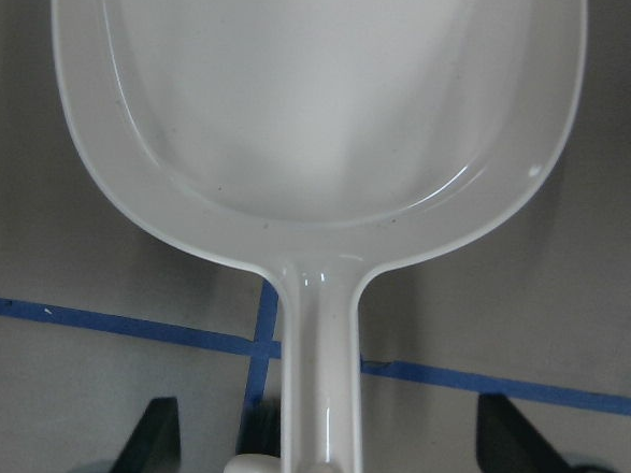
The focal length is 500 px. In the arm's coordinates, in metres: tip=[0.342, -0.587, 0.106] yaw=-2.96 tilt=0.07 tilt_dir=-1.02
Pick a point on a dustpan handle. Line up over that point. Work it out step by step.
Dustpan handle: pixel (320, 399)
Where the gripper would land: (323, 375)
Gap right in the picture ≈ -0.002 m
Gap up in the picture ≈ -0.009 m
Picture right, in the arm's axes = (cos(yaw), sin(yaw)) = (cos(-2.96), sin(-2.96)) = (-0.984, -0.181)
Picture up, in the arm's axes = (-sin(yaw), cos(yaw)) = (0.181, -0.984)
Move = gap right × picture right + gap up × picture up = -0.002 × (-0.984, -0.181) + (-0.009) × (0.181, -0.984) = (0.000, 0.009) m
New position = tip + move = (0.342, -0.587) + (0.000, 0.009) = (0.342, -0.578) m
Length of the move = √(0.000² + 0.009²) = 0.009 m
Lined up before the move (within 0.02 m)? 0.009 < 0.02, so yes
